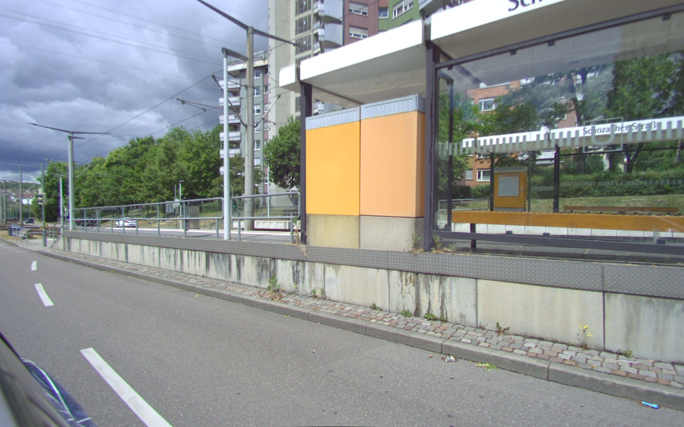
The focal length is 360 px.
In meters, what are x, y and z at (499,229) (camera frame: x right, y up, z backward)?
(1.84, -0.19, -4.02)

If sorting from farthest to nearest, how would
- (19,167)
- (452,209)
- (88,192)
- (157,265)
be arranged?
(88,192), (19,167), (157,265), (452,209)

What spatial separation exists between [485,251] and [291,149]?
1154 inches

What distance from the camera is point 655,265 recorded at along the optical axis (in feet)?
10.3

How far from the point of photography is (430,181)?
4628mm

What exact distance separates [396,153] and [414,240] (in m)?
1.15

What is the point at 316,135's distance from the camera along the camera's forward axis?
5678 millimetres

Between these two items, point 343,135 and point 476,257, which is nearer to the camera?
point 476,257

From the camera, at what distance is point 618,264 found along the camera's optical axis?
328 centimetres

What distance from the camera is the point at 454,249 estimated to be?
4491 millimetres

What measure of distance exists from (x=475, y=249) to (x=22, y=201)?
75.7 meters

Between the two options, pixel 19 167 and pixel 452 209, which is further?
pixel 19 167

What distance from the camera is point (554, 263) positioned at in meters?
3.59

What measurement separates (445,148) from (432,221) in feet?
2.96

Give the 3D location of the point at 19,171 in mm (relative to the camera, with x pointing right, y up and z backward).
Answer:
(-51501, 6448, -57746)

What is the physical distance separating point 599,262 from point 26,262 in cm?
1579

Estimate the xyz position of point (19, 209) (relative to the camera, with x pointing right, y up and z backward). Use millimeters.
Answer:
(-51652, 451, -57922)

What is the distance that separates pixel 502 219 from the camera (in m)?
4.16

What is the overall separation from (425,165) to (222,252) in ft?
15.8

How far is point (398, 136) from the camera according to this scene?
4.73m

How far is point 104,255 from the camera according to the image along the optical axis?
12174mm

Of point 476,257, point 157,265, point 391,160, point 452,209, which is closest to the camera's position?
point 476,257

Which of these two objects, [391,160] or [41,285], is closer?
[391,160]
